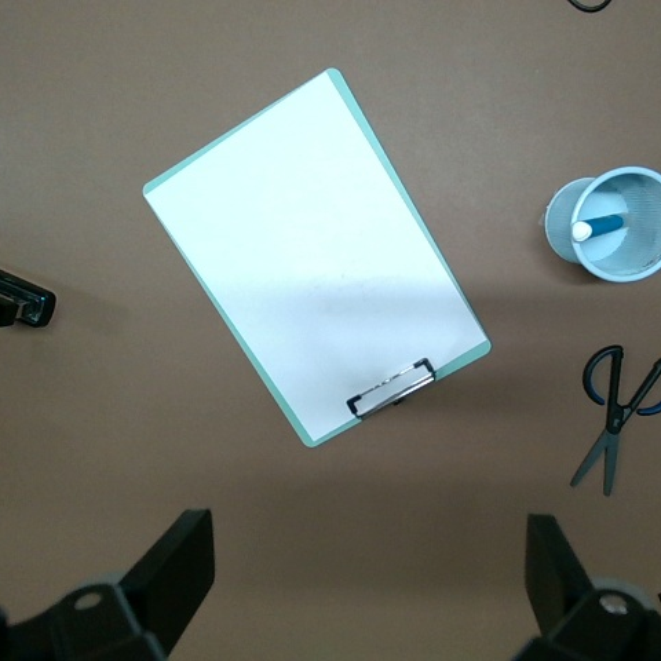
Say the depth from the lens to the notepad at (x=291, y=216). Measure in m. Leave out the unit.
0.515

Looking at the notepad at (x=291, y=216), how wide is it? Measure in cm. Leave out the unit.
22.3

